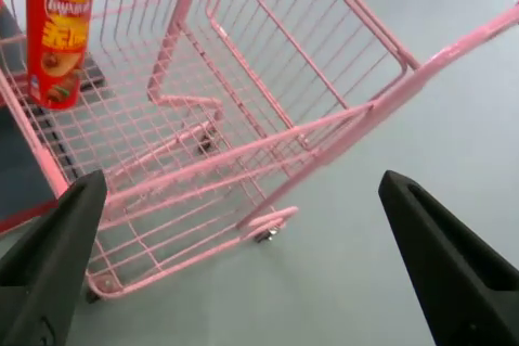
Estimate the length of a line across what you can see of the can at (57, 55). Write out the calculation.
True size ~ 6.5 cm
Edges: (27, 55), (83, 55)
Size in pixels = 83 - 27 = 56 px
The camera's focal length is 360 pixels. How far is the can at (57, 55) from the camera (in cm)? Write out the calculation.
Distance from the camera = focal length * true size / size in pixels = 360 * 6.5 / 56 = 41.8 cm
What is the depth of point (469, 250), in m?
0.091
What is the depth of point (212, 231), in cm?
109.4
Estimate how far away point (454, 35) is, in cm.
188.7
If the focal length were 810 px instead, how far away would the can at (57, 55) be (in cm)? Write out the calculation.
Distance from the camera = focal length * true size / size in pixels = 810 * 6.5 / 56 = 94.0 cm
